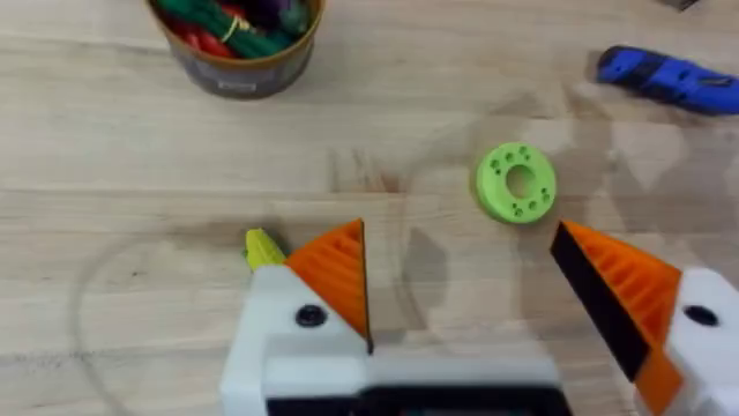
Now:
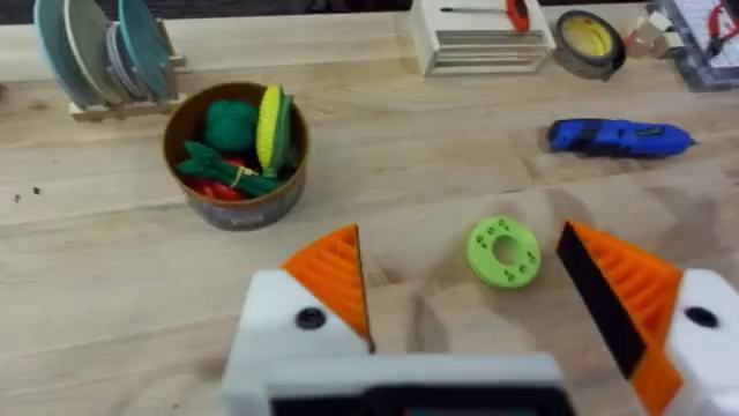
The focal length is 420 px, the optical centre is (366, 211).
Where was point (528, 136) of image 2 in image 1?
[576, 58]
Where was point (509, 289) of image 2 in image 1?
[514, 224]
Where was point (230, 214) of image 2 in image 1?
[216, 73]
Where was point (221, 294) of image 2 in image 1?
[197, 166]
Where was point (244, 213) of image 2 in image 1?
[233, 76]
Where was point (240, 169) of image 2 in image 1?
[235, 20]
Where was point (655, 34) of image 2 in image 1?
out of view
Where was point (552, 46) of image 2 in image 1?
out of view
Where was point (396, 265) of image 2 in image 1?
[397, 173]
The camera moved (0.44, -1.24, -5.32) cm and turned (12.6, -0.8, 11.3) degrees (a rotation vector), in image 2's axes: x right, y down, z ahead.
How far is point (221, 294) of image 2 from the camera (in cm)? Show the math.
In image 1: (197, 166)
Lens distortion: small
With the camera's turn undone = (197, 166) rotated by (-12.6, 0.8, -11.3) degrees = (206, 292)
Disparity in x = 206 - 221 = -15 px
Pixels from centre = 206 - 366 = -160 px
Depth = (focal length · move right - pixels from centre · move ahead) / disparity = (420 · 0.44 - (-160) · (-5.32)) / (-15) = (184.8 - 851.2) / (-15) = -666.4 / (-15) = 44.4 cm
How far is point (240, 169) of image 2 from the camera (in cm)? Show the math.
In image 1: (235, 20)
Lens distortion: small
With the camera's turn undone = (235, 20) rotated by (-12.6, 0.8, -11.3) degrees = (226, 149)
Disparity in y = 149 - 169 = -20 px
Pixels from centre = 149 - 211 = -62 px
Depth = (focal length · move down - pixels from centre · move ahead) / disparity = (420 · (-1.24) - (-62) · (-5.32)) / (-20) = (-520.8 - 329.84) / (-20) = -850.64 / (-20) = 42.5 cm
